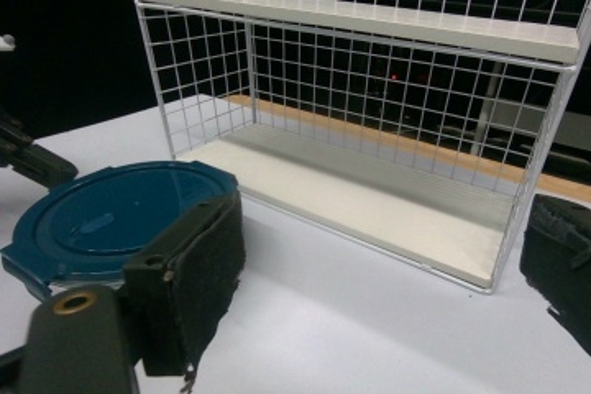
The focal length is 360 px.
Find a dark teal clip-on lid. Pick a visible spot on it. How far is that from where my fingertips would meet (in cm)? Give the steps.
Where the fingertips would meet: at (375, 217), depth: about 11.2 cm
Dark teal clip-on lid: at (102, 214), depth: about 25.4 cm
Ahead = object depth - fingertip depth = 25.4 - 11.2 = 14.2 cm
Right of the fingertips: about -18.4 cm
Down from the fingertips: about 0.6 cm
Distance = sqrt(ahead^2 + right^2 + down^2) = sqrt(14.2^2 + (-18.4)^2 + 0.6^2) = 23.2 cm
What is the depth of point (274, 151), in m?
0.478
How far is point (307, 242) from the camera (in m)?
0.350
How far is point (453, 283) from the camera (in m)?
0.315
